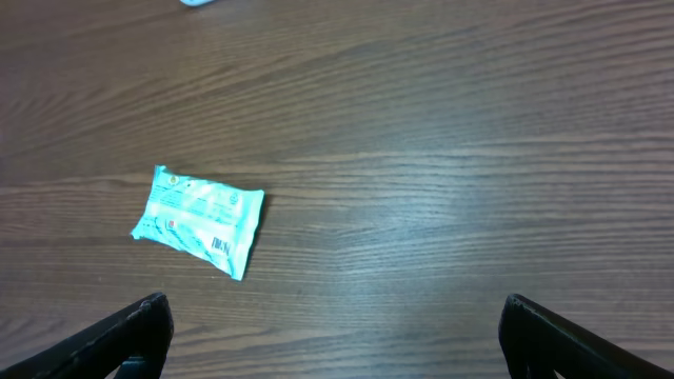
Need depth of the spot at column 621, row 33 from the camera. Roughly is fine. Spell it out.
thirty centimetres

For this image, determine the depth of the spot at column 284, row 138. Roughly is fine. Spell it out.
thirty-six centimetres

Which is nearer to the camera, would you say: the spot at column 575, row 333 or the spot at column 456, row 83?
the spot at column 575, row 333

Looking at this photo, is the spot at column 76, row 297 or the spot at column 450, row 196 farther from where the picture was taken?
the spot at column 76, row 297

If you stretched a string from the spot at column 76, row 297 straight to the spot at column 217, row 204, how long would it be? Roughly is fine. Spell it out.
twenty-one centimetres

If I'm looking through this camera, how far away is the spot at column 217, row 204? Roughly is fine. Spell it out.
thirty-three centimetres

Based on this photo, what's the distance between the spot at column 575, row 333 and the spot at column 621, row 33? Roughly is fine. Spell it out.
thirty-five centimetres

